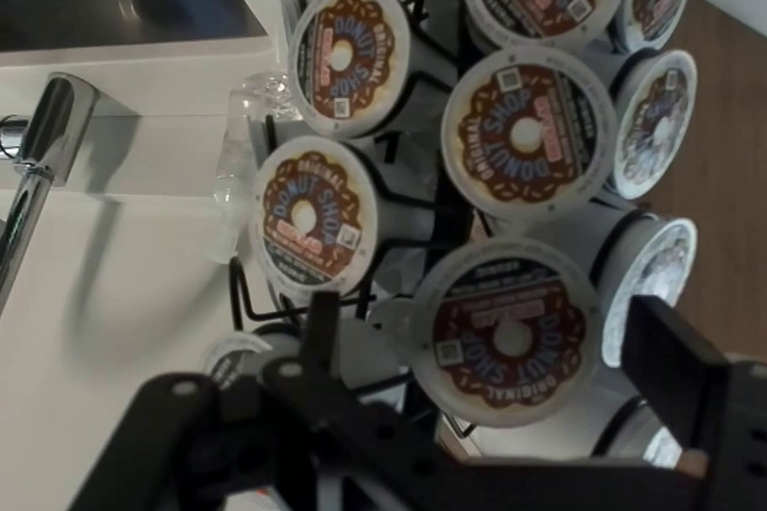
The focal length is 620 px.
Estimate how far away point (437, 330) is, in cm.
16.0
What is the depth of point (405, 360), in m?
0.183
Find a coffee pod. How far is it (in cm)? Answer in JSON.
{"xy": [527, 133], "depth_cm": 17.8}
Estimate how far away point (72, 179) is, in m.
0.730
